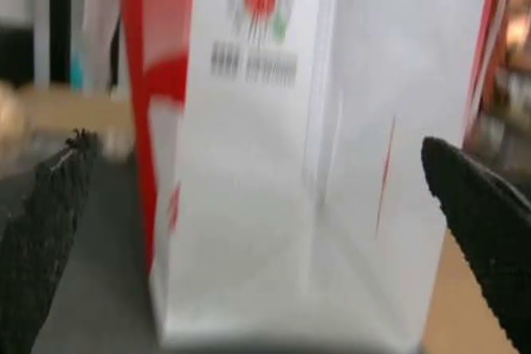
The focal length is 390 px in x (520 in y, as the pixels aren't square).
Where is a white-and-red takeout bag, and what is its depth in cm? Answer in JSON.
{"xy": [316, 121], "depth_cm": 27.4}
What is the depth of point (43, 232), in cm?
8.8
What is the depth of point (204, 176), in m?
0.283
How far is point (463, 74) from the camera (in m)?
0.270
